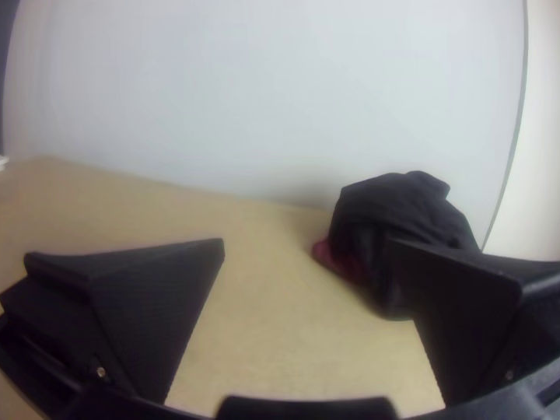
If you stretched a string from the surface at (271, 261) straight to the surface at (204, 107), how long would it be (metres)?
0.466
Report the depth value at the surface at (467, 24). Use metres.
0.439
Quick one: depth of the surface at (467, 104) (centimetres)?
52.8
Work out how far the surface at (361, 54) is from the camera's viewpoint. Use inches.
21.0
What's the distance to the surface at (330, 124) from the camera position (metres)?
0.615
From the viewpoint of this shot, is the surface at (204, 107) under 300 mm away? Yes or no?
No
